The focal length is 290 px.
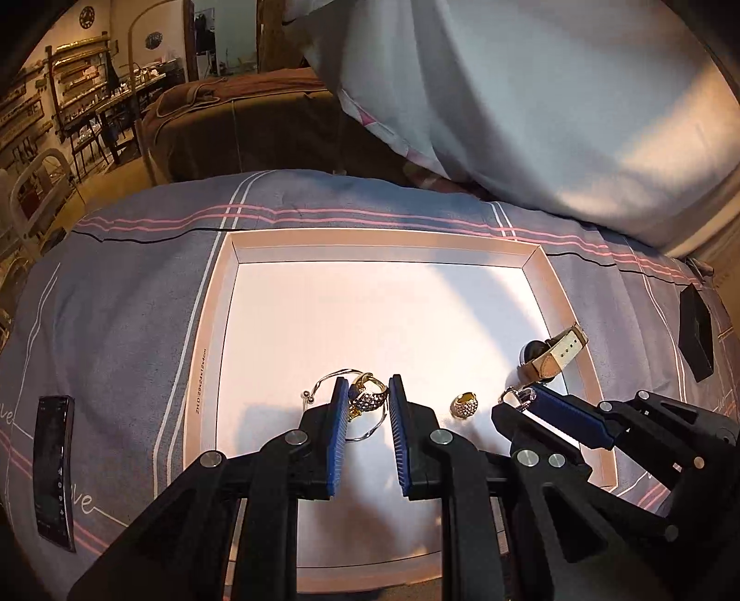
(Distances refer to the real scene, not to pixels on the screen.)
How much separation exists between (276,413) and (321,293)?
0.102 meters

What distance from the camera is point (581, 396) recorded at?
190 mm

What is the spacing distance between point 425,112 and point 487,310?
11.96 inches

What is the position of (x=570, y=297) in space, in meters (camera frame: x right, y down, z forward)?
(0.223, -0.015, 0.259)

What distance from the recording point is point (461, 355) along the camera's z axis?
0.213 meters

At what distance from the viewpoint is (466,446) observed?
2.86 inches

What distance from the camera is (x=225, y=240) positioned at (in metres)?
0.199

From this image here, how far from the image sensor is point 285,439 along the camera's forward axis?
0.077m

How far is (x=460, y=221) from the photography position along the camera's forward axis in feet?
0.967

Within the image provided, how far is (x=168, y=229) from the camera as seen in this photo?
25.7 cm

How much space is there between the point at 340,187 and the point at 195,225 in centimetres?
16.9

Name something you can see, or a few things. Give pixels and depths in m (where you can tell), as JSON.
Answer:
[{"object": "grey striped bedspread", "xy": [115, 287]}, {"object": "big pale duvet", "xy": [531, 93], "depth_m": 0.225}, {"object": "black phone", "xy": [54, 467]}, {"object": "shallow white tray", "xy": [217, 323], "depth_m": 0.185}, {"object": "small black box", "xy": [696, 331]}, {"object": "chunky gold studded ring", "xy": [370, 398]}]

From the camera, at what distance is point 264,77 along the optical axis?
0.779 m

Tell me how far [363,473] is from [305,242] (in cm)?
18.0

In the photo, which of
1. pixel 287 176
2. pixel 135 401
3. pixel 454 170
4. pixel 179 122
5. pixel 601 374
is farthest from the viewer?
pixel 179 122

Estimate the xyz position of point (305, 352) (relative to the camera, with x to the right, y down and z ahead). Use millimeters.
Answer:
(-47, 29, 200)

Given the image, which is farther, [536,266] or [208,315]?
[536,266]

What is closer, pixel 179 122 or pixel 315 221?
pixel 315 221
